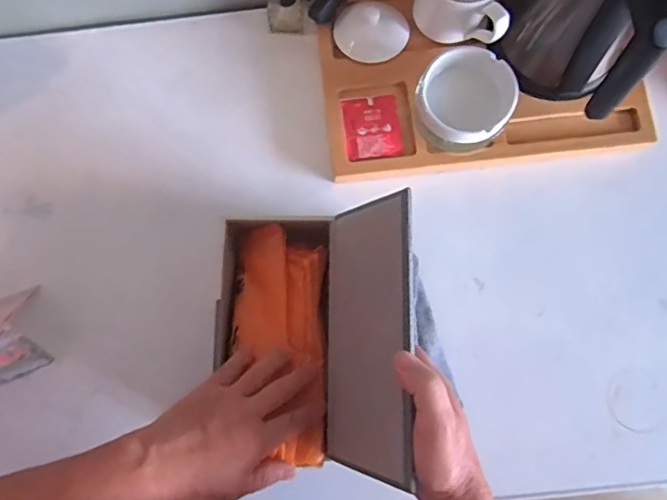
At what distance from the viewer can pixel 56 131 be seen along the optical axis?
2.130ft

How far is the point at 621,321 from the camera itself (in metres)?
0.63

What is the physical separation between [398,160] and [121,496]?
16.98 inches

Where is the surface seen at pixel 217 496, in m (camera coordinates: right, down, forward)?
(-0.099, 0.209, 0.459)

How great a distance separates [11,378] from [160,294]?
18.4cm

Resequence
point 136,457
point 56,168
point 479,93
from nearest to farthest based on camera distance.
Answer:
point 136,457 < point 479,93 < point 56,168

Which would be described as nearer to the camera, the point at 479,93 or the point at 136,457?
the point at 136,457

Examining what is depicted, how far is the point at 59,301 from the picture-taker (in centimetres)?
60.7

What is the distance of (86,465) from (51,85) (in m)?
0.48

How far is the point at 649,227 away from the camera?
0.65 m

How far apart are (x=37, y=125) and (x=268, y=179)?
11.72 inches

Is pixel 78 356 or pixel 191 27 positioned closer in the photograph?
pixel 78 356

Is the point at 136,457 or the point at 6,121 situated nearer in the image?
the point at 136,457

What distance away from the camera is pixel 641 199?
64.7 cm

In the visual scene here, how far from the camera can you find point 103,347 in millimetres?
605

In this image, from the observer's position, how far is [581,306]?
2.059ft

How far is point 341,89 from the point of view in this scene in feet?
2.11

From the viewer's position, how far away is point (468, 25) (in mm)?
603

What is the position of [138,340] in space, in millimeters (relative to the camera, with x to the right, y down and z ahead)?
(-225, 104, 612)

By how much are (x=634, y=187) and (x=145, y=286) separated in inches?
22.93

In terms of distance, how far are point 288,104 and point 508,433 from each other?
1.484ft

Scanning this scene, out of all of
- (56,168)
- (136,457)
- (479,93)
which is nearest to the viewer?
(136,457)

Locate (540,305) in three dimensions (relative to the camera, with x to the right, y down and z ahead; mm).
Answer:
(235, 63, 631)
